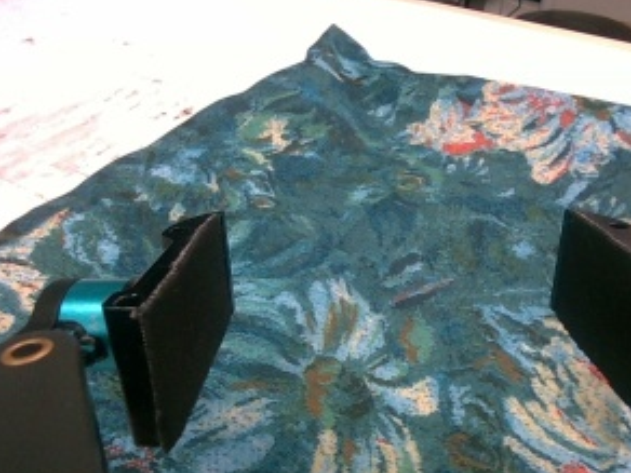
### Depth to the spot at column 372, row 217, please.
Around 207 millimeters.

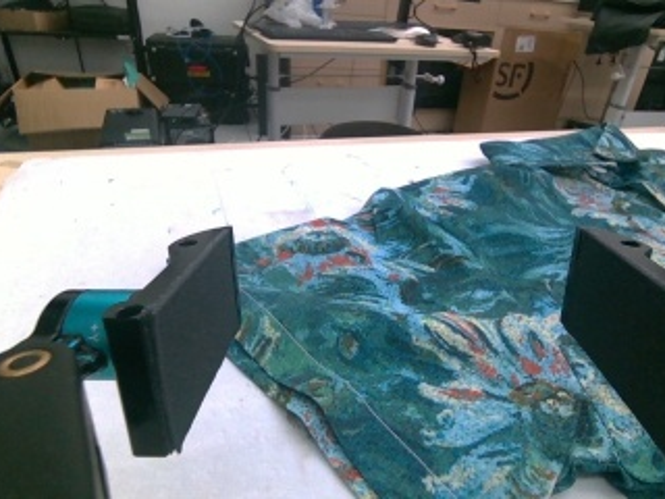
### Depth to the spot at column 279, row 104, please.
Around 1838 millimeters.

